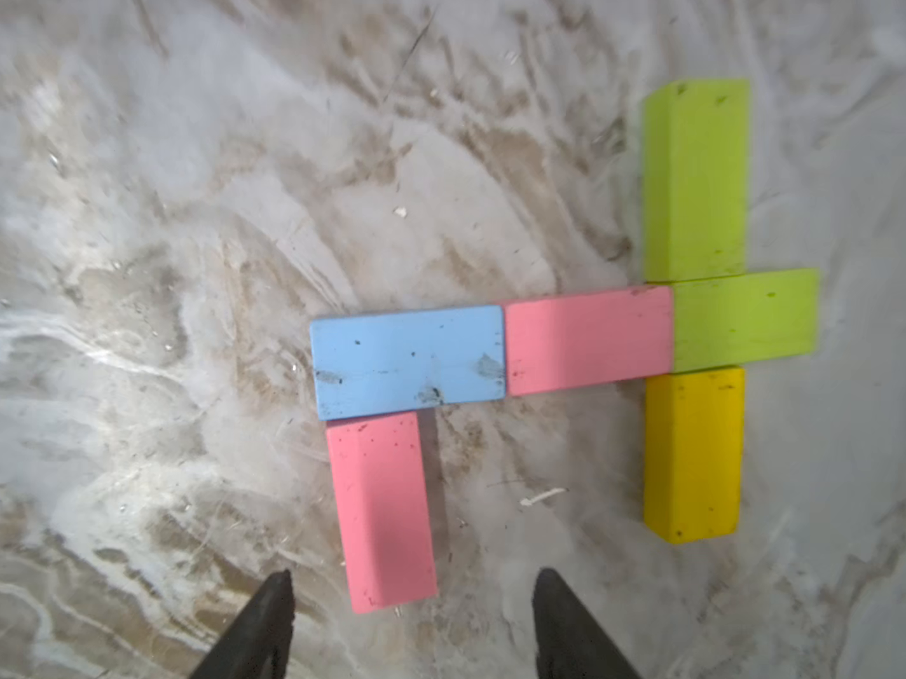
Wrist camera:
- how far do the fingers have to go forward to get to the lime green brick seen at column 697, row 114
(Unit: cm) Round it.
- 9 cm
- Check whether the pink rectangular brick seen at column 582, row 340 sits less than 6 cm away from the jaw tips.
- No
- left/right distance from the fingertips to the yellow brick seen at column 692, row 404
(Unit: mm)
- Right 99 mm
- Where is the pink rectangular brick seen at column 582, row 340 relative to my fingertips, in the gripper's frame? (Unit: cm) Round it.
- Right 5 cm, up 3 cm, forward 7 cm
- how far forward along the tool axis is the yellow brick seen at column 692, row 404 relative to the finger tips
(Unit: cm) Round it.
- 7 cm
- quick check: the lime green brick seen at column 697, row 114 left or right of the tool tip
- Right
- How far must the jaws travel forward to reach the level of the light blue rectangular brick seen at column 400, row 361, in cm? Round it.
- 6 cm
